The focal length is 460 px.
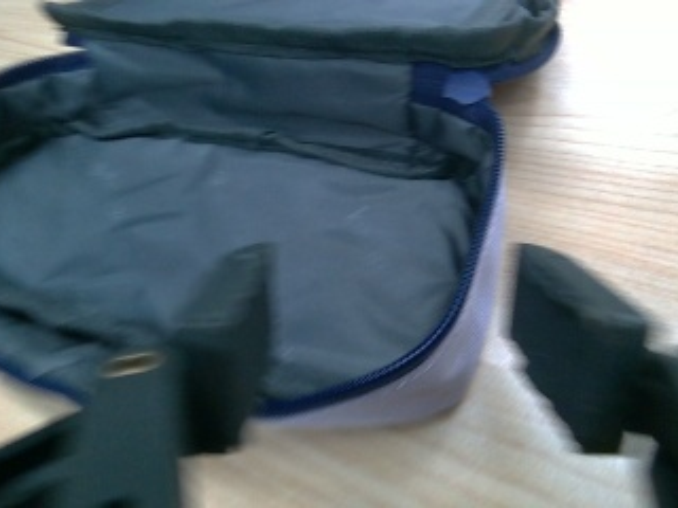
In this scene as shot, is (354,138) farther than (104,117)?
No

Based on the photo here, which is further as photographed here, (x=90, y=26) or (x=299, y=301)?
(x=90, y=26)

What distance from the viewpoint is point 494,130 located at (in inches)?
5.14

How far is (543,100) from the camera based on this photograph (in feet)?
0.584

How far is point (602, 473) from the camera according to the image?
0.385ft

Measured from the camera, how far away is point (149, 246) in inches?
6.93

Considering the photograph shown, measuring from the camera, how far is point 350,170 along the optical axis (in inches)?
6.81

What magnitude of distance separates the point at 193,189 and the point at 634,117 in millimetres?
170

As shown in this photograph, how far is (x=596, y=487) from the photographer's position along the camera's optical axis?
4.57 inches

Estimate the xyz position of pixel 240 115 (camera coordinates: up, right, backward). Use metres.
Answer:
(0.057, -0.040, -0.189)

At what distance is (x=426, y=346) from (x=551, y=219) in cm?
9.6

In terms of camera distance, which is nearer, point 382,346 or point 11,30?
point 382,346

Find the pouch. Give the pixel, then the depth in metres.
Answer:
(225, 200), 0.181 metres

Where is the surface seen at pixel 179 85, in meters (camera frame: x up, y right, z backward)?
(0.071, -0.067, -0.194)

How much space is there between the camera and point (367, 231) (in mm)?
160

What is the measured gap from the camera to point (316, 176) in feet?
0.574

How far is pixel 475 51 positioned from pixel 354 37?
1.46 inches

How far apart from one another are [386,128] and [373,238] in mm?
41
